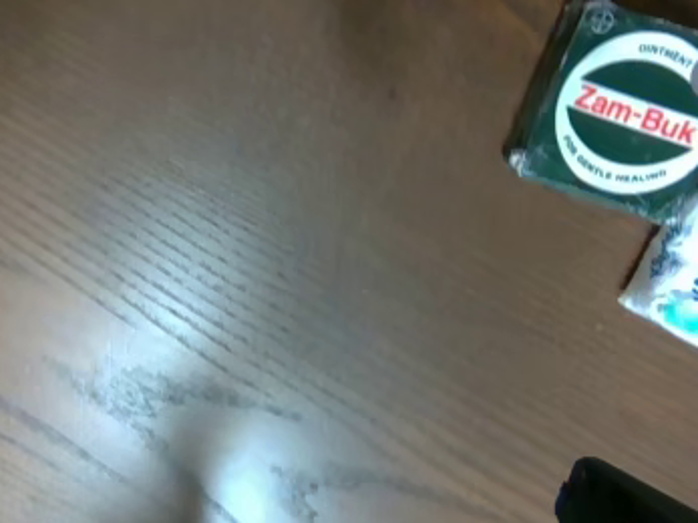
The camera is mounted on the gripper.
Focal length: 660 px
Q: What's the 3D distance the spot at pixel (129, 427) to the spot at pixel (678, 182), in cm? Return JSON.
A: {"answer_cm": 25.1}
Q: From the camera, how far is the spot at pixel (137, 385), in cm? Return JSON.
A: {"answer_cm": 29.7}
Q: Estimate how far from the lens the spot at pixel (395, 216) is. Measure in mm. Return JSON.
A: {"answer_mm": 281}
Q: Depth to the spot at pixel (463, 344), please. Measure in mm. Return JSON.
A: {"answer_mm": 296}
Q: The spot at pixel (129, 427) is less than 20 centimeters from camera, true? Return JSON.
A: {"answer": false}
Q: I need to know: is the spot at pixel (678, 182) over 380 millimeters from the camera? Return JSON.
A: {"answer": false}
